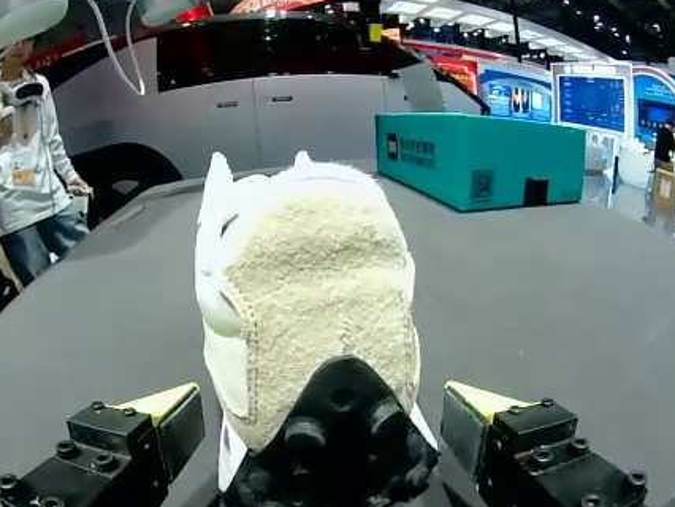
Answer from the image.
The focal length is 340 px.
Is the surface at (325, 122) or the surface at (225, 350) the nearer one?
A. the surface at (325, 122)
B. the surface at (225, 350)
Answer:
B. the surface at (225, 350)
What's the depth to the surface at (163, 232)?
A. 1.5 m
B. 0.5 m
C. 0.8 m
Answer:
B. 0.5 m
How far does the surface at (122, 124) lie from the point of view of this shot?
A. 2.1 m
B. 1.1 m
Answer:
A. 2.1 m
